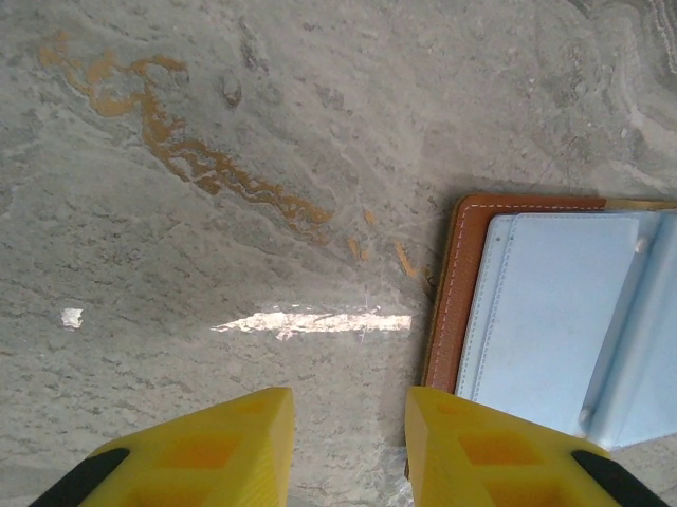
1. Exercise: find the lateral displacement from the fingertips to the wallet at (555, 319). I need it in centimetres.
right: 7.1 centimetres
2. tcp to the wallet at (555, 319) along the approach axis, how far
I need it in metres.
roughly 0.051 metres
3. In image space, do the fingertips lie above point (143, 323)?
no
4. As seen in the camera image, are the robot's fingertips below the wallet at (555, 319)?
yes
